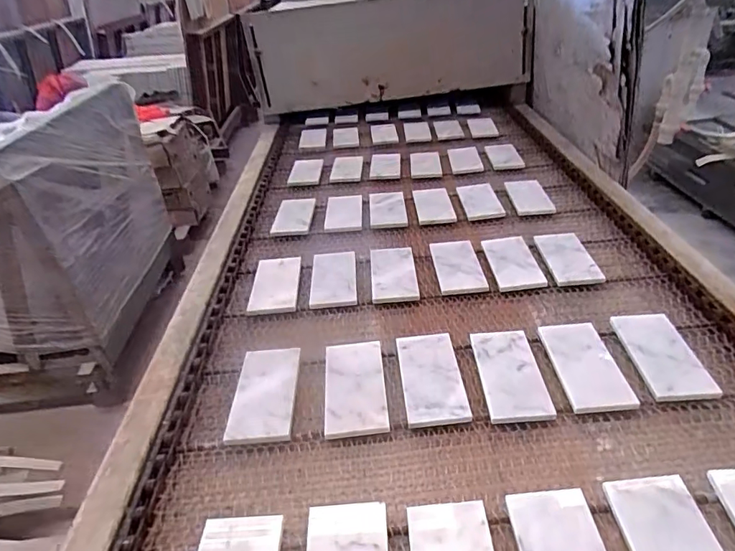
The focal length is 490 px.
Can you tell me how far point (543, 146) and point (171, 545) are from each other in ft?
4.405

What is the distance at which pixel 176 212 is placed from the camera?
2.713 m

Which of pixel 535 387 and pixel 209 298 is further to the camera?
pixel 209 298

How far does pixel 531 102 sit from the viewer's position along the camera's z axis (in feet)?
5.983

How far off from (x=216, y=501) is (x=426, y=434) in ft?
0.822

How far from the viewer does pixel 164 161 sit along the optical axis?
2.558 m

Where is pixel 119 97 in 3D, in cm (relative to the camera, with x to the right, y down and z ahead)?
(-92.6, -66.9, 189.3)

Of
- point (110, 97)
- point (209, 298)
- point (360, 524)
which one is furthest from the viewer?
point (110, 97)

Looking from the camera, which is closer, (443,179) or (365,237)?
(365,237)

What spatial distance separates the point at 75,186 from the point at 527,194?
1363 mm

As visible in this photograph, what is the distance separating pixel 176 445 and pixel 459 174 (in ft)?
3.113

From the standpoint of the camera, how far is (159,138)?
2565mm

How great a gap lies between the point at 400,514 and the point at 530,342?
1.067 feet

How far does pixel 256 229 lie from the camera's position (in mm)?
1066

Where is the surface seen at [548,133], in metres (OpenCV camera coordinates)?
(0.629, -0.493, 1.666)

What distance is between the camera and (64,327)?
1.563 metres

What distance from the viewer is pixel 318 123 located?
1.728 m

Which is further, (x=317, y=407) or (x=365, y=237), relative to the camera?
(x=365, y=237)

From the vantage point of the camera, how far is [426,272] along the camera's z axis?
2.977 feet

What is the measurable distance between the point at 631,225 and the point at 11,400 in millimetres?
1983

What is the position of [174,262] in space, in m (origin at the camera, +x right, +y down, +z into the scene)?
(-1.024, -0.067, 2.671)

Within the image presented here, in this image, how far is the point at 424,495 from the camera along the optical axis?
53.6 cm

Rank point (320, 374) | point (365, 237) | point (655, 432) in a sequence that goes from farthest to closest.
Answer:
point (365, 237) > point (320, 374) > point (655, 432)
